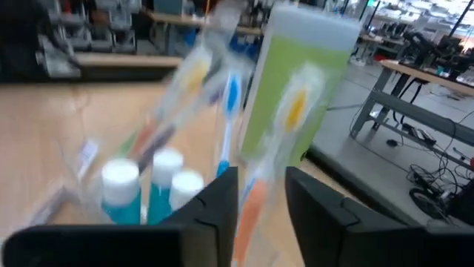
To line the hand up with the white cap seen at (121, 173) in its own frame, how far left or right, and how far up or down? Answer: Left: 89mm, down: 24mm.
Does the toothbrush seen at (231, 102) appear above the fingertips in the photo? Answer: Yes.
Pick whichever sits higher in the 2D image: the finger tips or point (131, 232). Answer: The finger tips.
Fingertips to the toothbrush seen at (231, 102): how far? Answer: 79mm.
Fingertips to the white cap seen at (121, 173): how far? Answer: 102mm.
